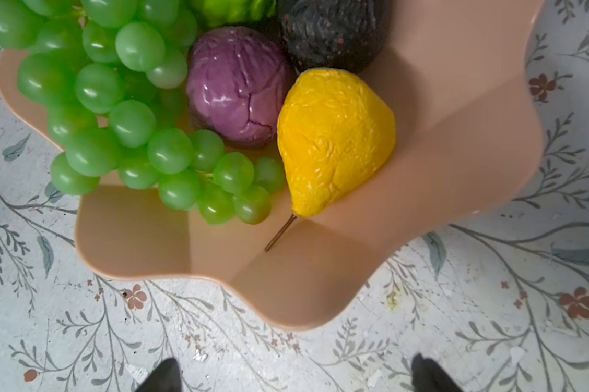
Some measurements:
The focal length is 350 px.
[request] Suppose the wrinkled purple ball is pushed on its right side, camera view. Does it slide toward the yellow fruit located at 336,122? Answer in JSON.
[reply] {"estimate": "no"}
[request] Sweeping a vertical line from the image's left edge toward its right, would it reach the yellow fruit located at 336,122 before the wrinkled purple ball? Answer in JSON.
[reply] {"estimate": "no"}
